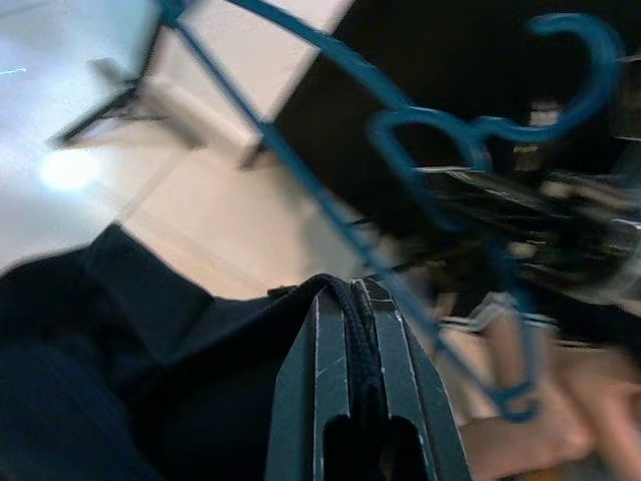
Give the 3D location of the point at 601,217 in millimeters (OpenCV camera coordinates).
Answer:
(134, -11, 197)

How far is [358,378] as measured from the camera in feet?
0.246

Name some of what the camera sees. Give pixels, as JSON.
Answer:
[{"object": "black garment", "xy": [120, 370]}]

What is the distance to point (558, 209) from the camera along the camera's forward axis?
195 millimetres

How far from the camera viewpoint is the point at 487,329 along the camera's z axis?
2.965ft

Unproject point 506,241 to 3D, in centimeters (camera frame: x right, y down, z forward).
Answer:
(9.6, 0.1, 21.5)

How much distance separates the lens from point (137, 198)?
3.281ft

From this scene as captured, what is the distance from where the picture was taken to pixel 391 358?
0.076 meters

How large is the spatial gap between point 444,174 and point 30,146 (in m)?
1.051

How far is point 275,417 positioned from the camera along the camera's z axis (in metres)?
0.066

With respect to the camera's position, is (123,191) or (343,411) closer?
(343,411)

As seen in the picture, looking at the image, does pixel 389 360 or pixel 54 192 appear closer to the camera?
pixel 389 360

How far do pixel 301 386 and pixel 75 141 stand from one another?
1147 mm

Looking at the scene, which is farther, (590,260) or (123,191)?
(123,191)

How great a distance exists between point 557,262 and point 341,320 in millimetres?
166

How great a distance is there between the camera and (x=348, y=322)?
0.086 metres

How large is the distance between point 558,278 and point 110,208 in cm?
96.5

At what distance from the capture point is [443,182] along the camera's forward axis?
0.672 ft
